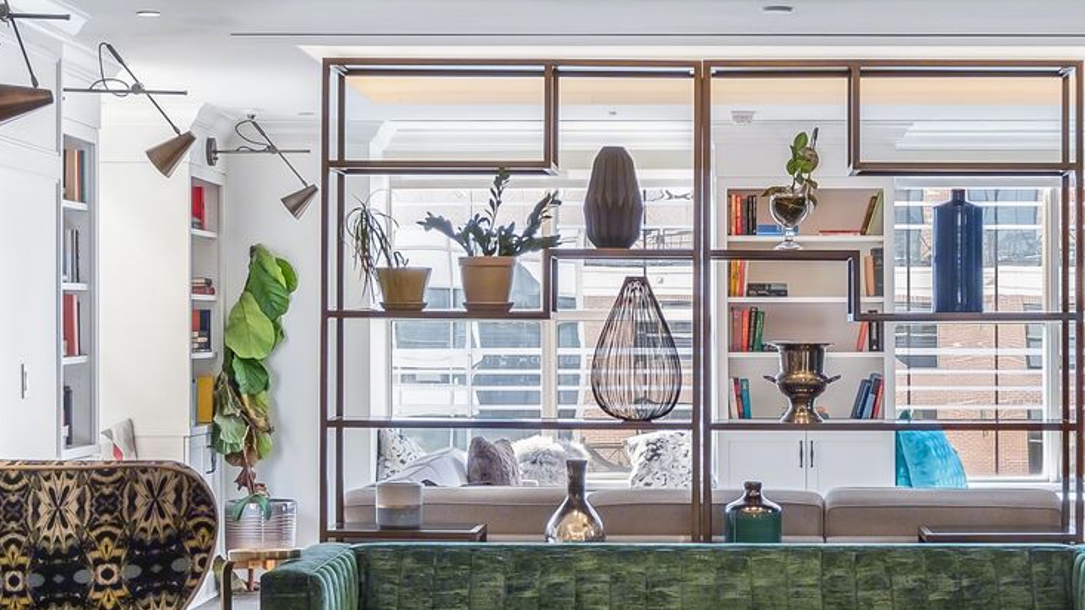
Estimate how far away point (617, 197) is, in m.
5.484
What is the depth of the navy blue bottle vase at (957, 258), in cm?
554.3
